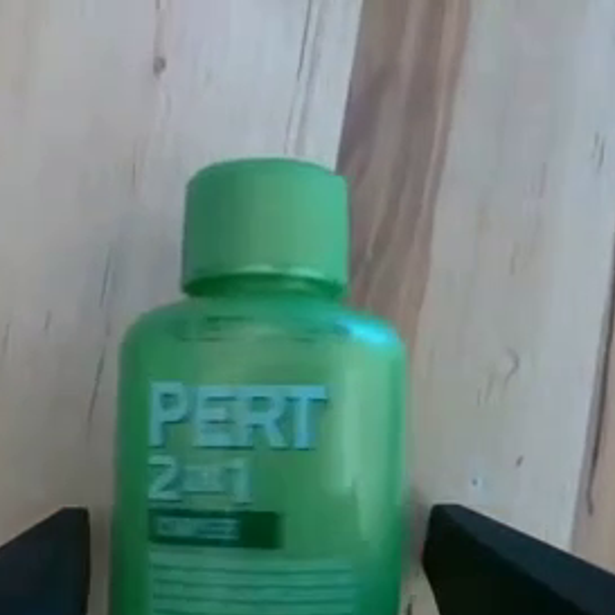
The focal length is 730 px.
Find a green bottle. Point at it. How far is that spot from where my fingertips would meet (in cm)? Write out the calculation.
Where the fingertips would meet: at (274, 529), depth ≈ 10.9 cm
Green bottle: at (262, 372), depth ≈ 8.4 cm
Forward = object depth - fingertip depth = 8.4 - 10.9 = -2.5 cm
Right of the fingertips ≈ -0.4 cm
Down from the fingertips ≈ -2.2 cm
Total distance = √(forward² + right² + down²) = √((-2.5)² + (-0.4)² + (-2.2)²) = 3.4 cm
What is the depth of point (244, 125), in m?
0.113
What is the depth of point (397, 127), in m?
0.112
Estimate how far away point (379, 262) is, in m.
0.111
